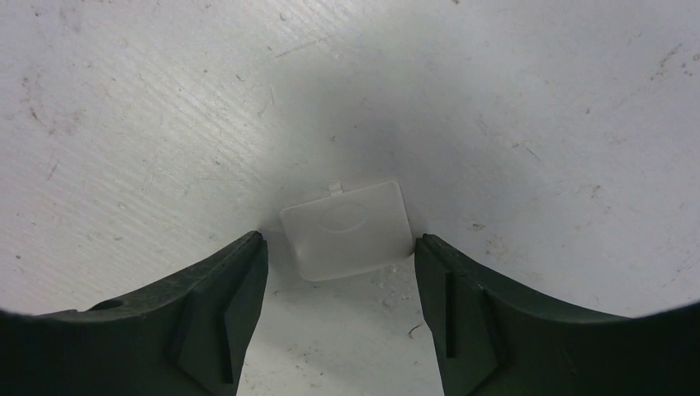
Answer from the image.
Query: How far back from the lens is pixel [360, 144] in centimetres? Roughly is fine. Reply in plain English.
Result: The camera is 14cm from pixel [360, 144].
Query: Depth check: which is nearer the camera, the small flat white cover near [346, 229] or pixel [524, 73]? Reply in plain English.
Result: Pixel [524, 73] is closest.
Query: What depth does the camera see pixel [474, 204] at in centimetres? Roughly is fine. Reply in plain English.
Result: The depth is 14cm.
